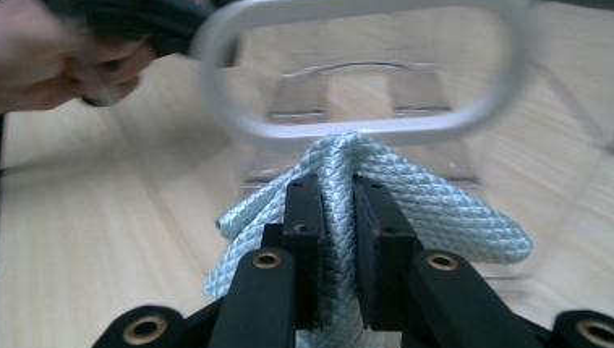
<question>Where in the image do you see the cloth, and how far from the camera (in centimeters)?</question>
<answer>[441, 211], 10.2 cm</answer>
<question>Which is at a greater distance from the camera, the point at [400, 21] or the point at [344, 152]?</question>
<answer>The point at [400, 21].</answer>
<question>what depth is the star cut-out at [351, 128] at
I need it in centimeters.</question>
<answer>Star cut-out not visible.</answer>
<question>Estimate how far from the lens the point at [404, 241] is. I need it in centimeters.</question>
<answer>6.9 cm.</answer>
